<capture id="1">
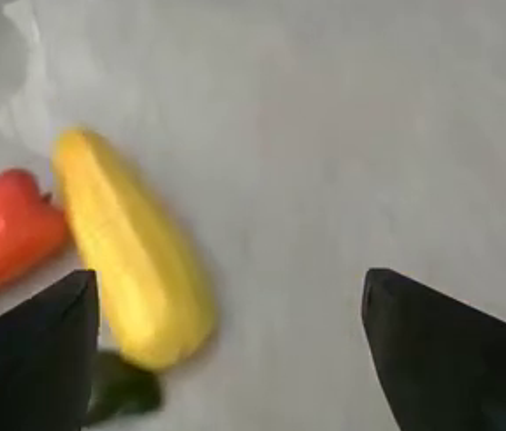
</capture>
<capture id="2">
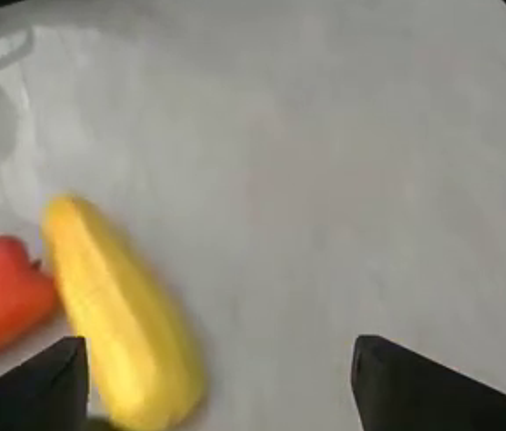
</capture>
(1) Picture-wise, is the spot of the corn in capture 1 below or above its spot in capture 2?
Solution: above
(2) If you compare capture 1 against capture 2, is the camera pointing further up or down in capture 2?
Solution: up
